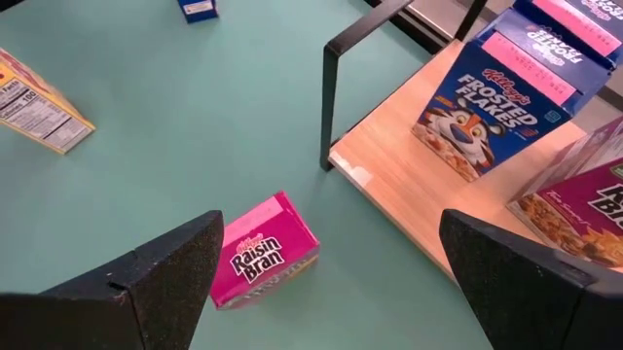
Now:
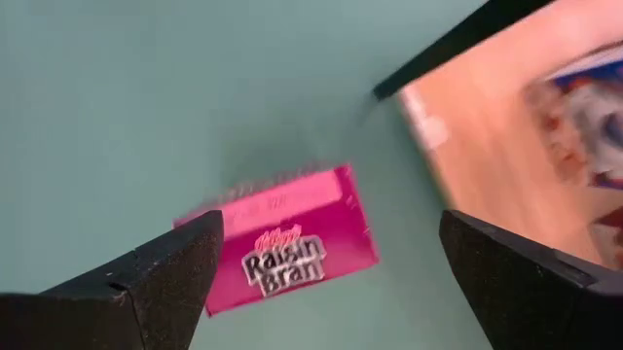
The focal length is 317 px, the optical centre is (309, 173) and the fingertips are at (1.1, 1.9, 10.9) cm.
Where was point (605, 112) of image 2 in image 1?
[448, 123]
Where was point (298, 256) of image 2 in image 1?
[264, 250]
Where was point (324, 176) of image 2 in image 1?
[271, 200]
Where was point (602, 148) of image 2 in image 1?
[461, 145]
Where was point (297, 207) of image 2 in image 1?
[257, 222]
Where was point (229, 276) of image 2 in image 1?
[222, 274]
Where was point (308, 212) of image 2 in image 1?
[264, 223]
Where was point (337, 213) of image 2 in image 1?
[282, 220]
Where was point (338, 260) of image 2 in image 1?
[290, 248]
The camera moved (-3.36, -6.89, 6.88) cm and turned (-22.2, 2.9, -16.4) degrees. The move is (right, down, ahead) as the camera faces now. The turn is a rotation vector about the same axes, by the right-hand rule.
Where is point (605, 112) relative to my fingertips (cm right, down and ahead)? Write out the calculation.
Same point in image 1: (448, 123)
Lens distortion: small
Without the rotation = (448, 123) rotated by (22.2, -2.9, 16.4) degrees = (473, 33)
Shift in x = 473 - 605 = -132 px
Pixels from centre = 473 - 309 = 164 px
Depth = (focal length * move right - pixels from centre * move ahead) / shift = (317 * (-3.36) - 164 * 6.88) / (-132) = (-1065.12 - 1128.32) / (-132) = -2193.44 / (-132) = 16.6 cm
Right of the camera: about 15.7 cm
Down from the camera: about -3.3 cm
From the fingertips = (right, down, depth) - fingertips = (15.7, -3.3, 16.6) - (1.1, 1.9, 10.9) = (14.6, -5.2, 5.7) cm
Would closing now pinch that exact spot? no
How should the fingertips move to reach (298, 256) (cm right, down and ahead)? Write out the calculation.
Same point in image 1: (264, 250)
Lens distortion: small
Without the rotation = (264, 250) rotated by (22.2, -2.9, 16.4) degrees = (246, 109)
Shift in y = 109 - 256 = -147 px
Pixels from centre = 109 - 173 = -64 px
Depth = (focal length * move down - pixels from centre * move ahead) / shift = (317 * (-6.89) - (-64) * 6.88) / (-147) = (-2184.13 - (-440.32)) / (-147) = -1743.81 / (-147) = 11.9 cm
Right of the camera = (x - centre x) * depth / focal length = (298 - 309) * 11.9 / 317 = -0.4 cm
Down from the camera = (y - centre y) * depth / focal length = (256 - 173) * 11.9 / 317 = 3.1 cm
From the fingertips = (right, down, depth) - fingertips = (-0.4, 3.1, 11.9) - (1.1, 1.9, 10.9) = (-1.5, 1.2, 1.0) cm
Would closing now pinch that exact spot? maybe
